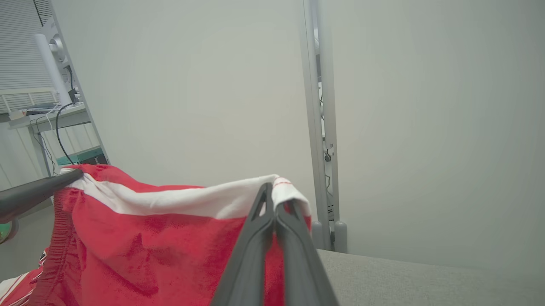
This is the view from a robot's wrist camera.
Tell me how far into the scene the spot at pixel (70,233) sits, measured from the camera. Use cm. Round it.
21 cm, roughly.

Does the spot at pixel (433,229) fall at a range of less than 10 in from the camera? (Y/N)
N.

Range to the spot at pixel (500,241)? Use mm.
I'd estimate 512 mm.

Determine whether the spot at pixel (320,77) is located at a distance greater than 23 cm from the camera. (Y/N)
Y.

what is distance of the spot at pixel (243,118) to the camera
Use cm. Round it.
Maybe 66 cm.

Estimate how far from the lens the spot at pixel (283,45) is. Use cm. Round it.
55 cm from the camera.

